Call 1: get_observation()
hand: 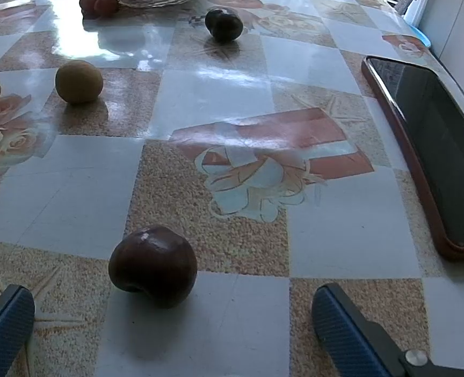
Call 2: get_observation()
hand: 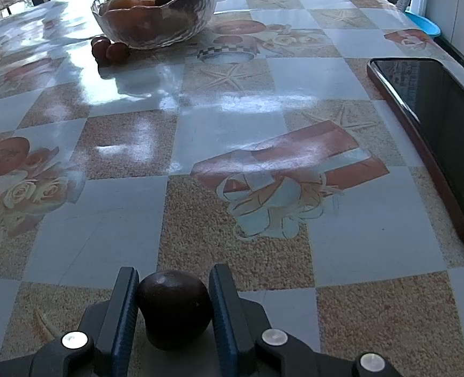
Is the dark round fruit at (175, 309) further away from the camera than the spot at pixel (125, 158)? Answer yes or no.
No.
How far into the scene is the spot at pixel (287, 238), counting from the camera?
0.144 m.
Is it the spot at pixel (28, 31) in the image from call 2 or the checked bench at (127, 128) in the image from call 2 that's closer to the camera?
The checked bench at (127, 128) in the image from call 2.
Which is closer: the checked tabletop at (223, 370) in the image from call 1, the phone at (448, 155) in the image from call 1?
The checked tabletop.
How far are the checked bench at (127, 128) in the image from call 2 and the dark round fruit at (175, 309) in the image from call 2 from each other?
0.137 m.
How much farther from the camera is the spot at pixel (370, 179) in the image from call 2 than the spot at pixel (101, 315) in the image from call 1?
0.059 m.
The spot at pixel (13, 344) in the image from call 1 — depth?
0.079 m.
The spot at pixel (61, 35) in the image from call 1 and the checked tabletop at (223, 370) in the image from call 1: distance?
0.254 m.
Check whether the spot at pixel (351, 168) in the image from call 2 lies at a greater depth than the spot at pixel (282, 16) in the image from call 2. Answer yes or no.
No.
